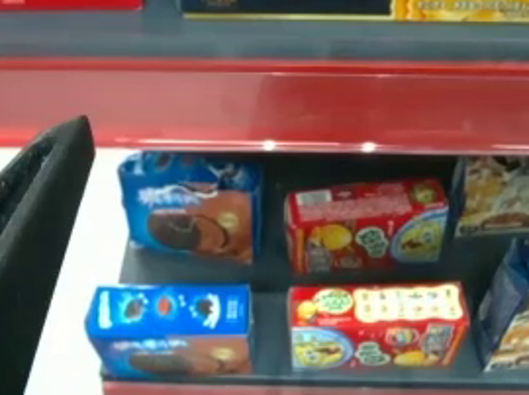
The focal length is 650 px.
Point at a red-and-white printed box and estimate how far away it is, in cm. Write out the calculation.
Location: (377, 327)
Edges: (291, 328), (469, 323)
Span in the image = √((469 − 291)² + (328 − 323)²) = 178 px
True span ≈ 13.7 cm
Distance from the camera = focal length × true span / span in the image = 650 × 13.7 / 178 = 50.0 cm
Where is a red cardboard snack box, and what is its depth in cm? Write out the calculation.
Location: (367, 223)
Edges: (286, 231), (446, 220)
Span in the image = √((446 − 286)² + (231 − 220)²) = 160 px
True span ≈ 13.8 cm
Distance from the camera = focal length × true span / span in the image = 650 × 13.8 / 160 = 56.1 cm
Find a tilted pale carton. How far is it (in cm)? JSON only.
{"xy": [518, 194], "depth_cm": 57.2}
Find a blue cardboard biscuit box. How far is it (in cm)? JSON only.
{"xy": [187, 204], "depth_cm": 56.4}
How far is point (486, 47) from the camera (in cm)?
24.2
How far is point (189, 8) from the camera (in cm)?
25.1
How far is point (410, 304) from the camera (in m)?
0.50
